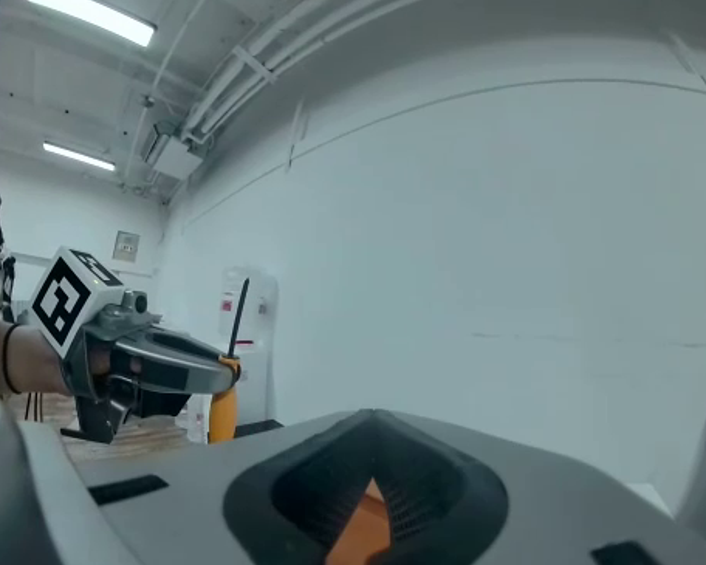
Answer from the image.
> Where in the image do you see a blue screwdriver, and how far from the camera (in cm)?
I don't see any blue screwdriver in this image.
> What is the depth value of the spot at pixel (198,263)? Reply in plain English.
I'd estimate 224.9 cm.
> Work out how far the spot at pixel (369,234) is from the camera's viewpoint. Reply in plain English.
About 101.5 cm.
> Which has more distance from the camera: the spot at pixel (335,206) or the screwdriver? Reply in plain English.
The spot at pixel (335,206) is the farther one.
